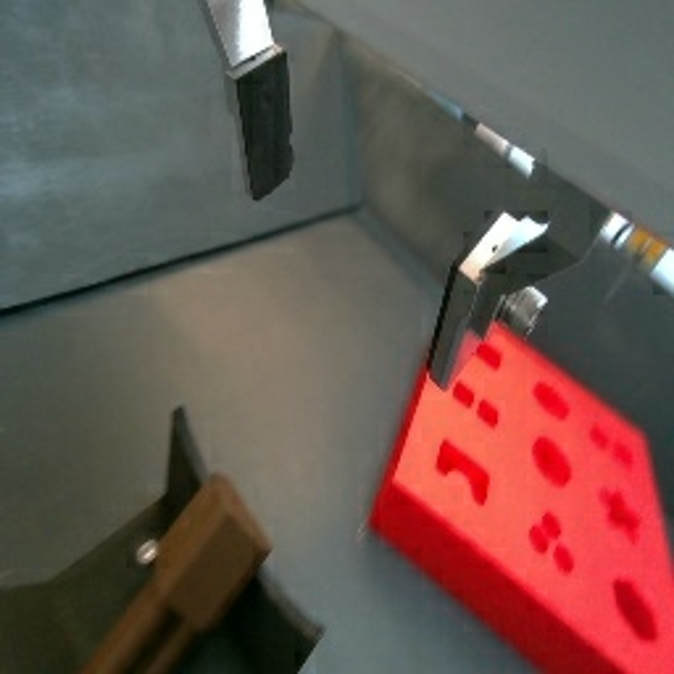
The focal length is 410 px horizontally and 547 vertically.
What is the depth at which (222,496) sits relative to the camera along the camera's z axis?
0.195 meters

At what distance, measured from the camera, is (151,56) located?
39.8cm

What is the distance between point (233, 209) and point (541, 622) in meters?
0.400

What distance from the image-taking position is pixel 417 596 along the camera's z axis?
0.988 ft

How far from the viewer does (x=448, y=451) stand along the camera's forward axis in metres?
0.331

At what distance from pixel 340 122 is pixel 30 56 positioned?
37.5cm

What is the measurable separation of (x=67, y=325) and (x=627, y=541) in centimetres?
47.6

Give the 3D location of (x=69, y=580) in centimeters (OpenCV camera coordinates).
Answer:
(-14.5, 10.2, 22.7)

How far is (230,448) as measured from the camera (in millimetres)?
316

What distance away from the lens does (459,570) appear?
0.972ft

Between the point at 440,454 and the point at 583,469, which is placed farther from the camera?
the point at 583,469

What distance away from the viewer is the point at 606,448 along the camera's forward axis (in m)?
0.400

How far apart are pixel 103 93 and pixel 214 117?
111mm

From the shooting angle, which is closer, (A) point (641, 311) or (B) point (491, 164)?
(A) point (641, 311)

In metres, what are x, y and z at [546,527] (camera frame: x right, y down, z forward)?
(0.174, 0.115, 0.327)

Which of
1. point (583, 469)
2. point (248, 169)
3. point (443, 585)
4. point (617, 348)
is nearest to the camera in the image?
point (248, 169)

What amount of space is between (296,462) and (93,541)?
145 mm

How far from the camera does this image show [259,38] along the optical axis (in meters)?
0.139

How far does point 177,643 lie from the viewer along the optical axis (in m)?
0.192

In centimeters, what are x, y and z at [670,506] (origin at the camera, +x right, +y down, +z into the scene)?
(37.5, 14.1, 44.9)

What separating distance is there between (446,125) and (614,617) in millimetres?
441

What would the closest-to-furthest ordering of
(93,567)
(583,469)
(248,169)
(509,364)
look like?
(248,169), (93,567), (583,469), (509,364)

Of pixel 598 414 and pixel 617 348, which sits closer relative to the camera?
pixel 598 414
